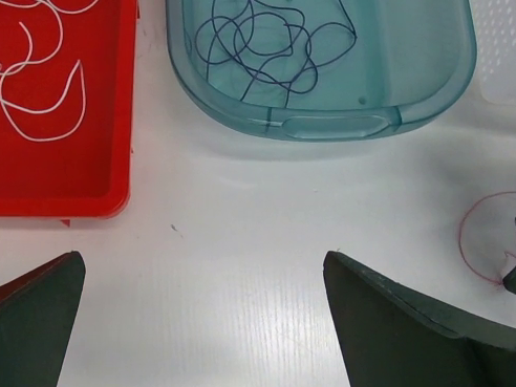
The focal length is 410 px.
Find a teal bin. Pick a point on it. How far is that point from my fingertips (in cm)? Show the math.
Where the fingertips would meet: pixel (202, 261), depth ≈ 14.9 cm
Teal bin: pixel (294, 47), depth ≈ 41.6 cm
Ahead = object depth - fingertip depth = 41.6 - 14.9 = 26.7 cm
Right of the fingertips ≈ 9.0 cm
Down from the fingertips ≈ -18.6 cm
Total distance = √(ahead² + right² + down²) = √(26.7² + 9.0² + (-18.6)²) = 33.8 cm
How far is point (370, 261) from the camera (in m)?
0.37
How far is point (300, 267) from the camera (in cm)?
36.4
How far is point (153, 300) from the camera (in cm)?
35.1
